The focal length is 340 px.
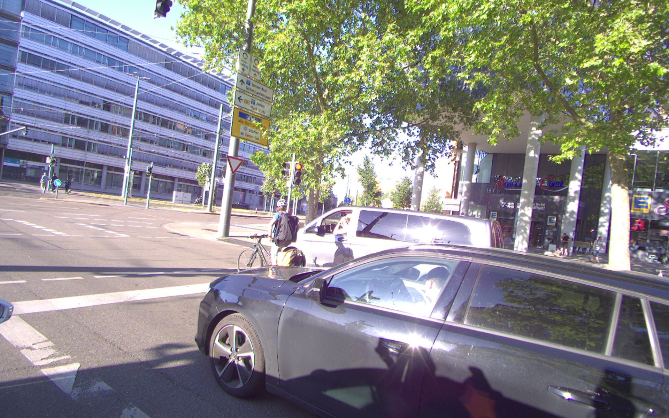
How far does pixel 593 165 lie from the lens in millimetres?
33102

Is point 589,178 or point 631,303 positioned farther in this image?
point 589,178

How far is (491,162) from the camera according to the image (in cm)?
3946

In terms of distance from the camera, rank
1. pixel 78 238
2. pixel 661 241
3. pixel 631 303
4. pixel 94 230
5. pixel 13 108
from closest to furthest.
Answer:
pixel 631 303 → pixel 78 238 → pixel 94 230 → pixel 661 241 → pixel 13 108

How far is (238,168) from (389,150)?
778cm

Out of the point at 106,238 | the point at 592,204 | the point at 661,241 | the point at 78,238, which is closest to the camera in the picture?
the point at 78,238

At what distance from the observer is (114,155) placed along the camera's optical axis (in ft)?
180

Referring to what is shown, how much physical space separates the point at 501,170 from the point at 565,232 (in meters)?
13.8

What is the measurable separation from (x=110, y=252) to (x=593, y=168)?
130 ft

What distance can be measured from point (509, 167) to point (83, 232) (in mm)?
40201

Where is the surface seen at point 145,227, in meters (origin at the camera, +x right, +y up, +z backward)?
(-8.56, -0.39, -15.45)

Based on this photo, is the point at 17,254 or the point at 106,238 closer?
the point at 17,254

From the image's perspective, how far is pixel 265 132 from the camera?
1479 cm

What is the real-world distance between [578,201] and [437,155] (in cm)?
1372

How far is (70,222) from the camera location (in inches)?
529

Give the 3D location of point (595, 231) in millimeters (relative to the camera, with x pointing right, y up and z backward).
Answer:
(24820, -1194, -32892)

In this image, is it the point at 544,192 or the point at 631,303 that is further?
the point at 544,192

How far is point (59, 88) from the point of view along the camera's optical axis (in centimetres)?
4891

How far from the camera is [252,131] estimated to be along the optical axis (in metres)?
15.1

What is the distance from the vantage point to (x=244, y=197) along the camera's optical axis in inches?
3147

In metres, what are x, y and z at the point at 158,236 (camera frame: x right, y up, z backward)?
(-6.52, -0.65, -12.63)

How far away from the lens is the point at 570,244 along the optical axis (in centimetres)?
2719

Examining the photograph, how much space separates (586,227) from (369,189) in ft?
70.1
